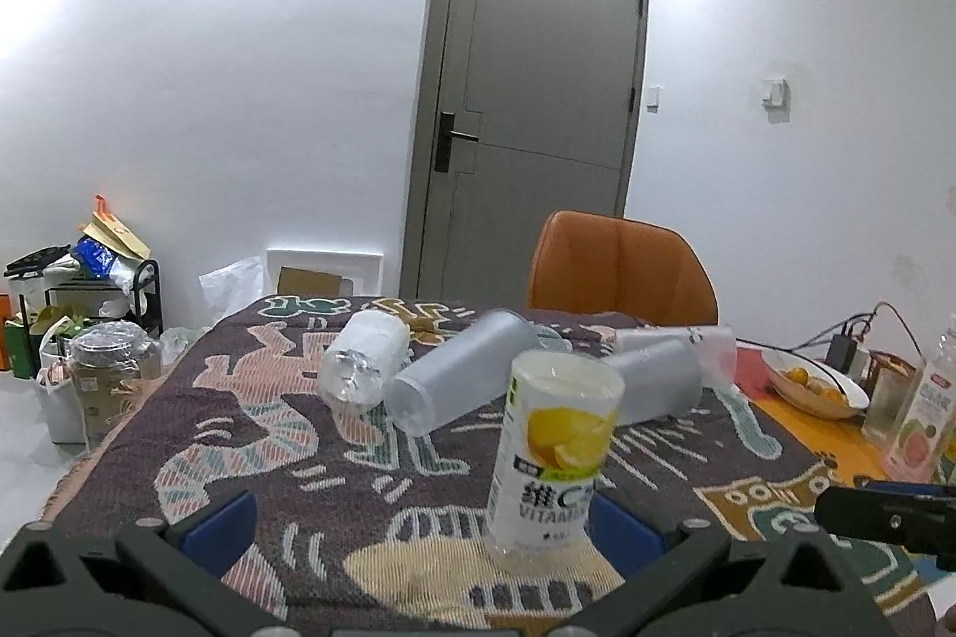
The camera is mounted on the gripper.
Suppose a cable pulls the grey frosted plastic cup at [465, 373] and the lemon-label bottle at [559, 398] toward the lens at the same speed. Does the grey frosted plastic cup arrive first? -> No.
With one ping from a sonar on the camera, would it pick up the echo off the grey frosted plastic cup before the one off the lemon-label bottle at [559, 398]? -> No.
